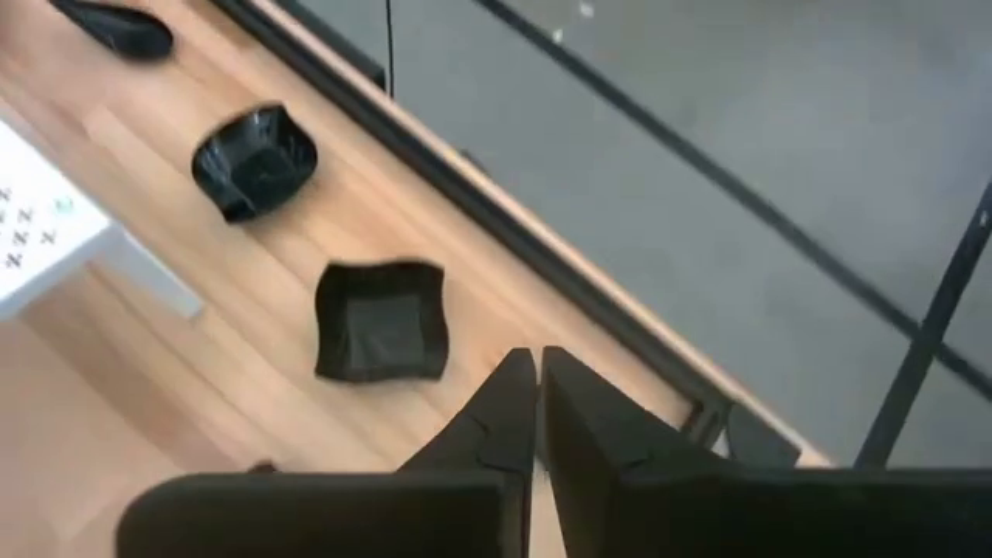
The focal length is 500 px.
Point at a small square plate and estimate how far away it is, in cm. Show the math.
Position in the image: (380, 320)
Edges: (318, 322), (445, 322)
Size in the image = 445 - 318 = 127 px
Real size ~ 9.1 cm
Distance from the camera = focal length * real size / size in the image = 500 * 9.1 / 127 = 35.8 cm
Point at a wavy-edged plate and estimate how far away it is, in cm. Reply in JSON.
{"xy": [253, 158], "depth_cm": 39.1}
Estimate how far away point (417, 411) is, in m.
0.36
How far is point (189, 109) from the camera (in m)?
0.42
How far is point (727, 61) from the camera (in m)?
1.77
